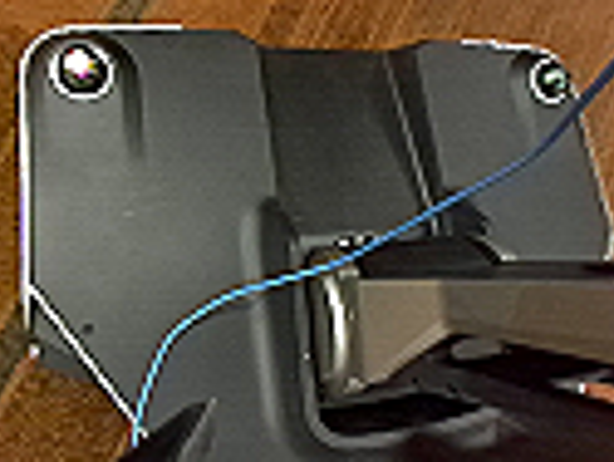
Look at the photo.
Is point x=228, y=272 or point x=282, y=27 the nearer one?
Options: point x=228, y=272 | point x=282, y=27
point x=228, y=272
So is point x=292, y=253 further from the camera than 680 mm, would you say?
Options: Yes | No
No
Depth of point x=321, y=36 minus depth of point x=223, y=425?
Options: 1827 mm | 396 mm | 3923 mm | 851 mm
396 mm
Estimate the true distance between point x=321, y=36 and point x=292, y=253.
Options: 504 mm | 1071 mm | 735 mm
504 mm
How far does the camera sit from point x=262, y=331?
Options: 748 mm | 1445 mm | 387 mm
387 mm
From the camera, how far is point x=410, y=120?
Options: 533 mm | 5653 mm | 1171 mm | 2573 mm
533 mm
